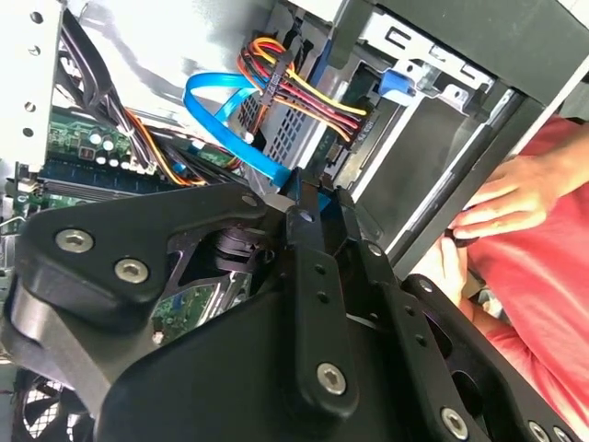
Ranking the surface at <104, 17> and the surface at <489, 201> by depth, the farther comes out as the surface at <489, 201>.
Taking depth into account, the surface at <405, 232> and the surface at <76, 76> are 20.8 centimeters apart.
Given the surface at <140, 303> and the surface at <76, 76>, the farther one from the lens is the surface at <76, 76>.
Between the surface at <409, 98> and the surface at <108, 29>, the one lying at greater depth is the surface at <108, 29>.
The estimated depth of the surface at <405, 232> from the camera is 23.4 centimeters.
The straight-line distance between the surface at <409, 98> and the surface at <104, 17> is 21.8 centimeters.
